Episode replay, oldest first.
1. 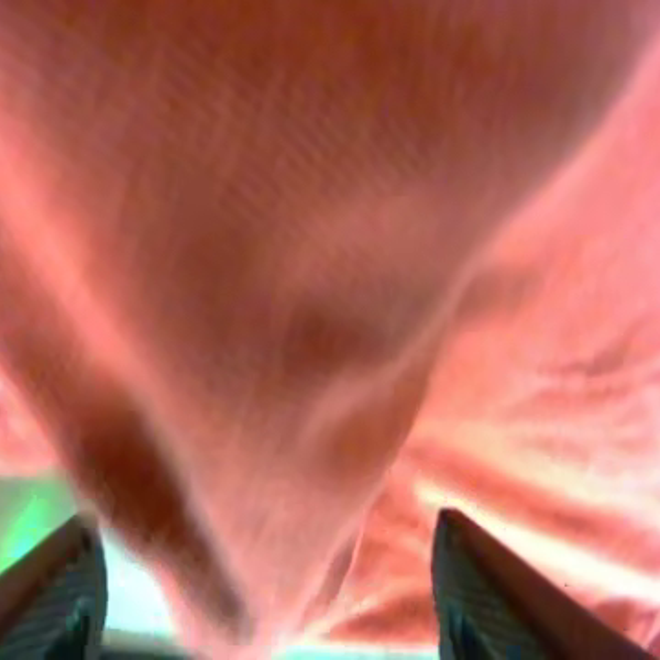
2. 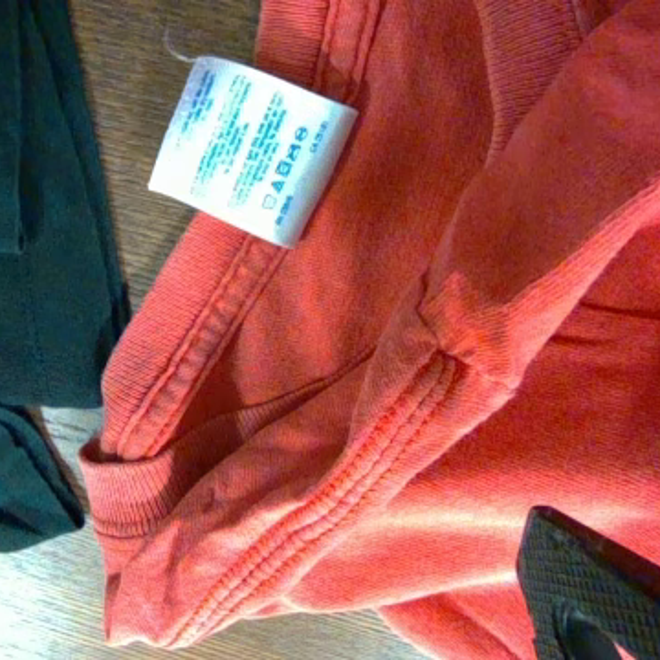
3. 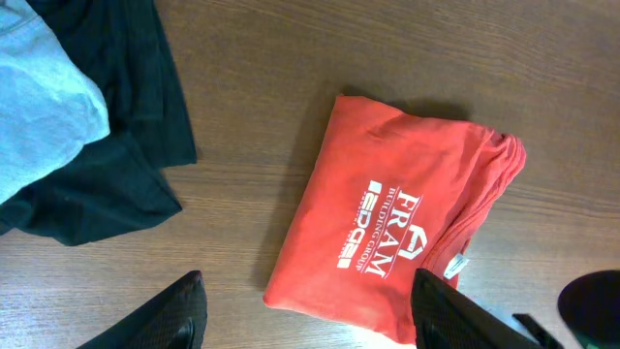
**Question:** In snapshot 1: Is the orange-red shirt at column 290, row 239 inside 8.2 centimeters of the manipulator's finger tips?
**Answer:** Yes.

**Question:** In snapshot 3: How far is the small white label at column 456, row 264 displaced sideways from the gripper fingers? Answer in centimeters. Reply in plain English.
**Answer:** 16.9 centimeters to the right to line up with the small white label at column 456, row 264.

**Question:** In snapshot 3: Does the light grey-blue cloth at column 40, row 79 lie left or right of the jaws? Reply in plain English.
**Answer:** Left, I think.

